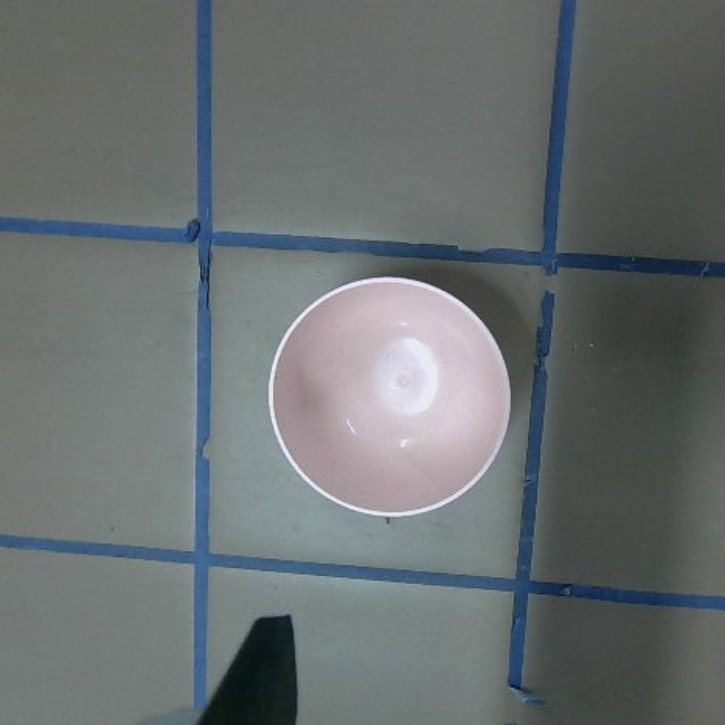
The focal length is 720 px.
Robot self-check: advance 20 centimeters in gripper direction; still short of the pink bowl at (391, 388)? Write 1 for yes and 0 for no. 1
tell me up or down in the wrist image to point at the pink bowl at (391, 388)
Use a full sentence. For the fingers to point right at the pink bowl at (391, 388), the wrist-cam view says move up.
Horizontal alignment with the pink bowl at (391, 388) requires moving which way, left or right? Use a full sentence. To center on the pink bowl at (391, 388), the arm must translate left.
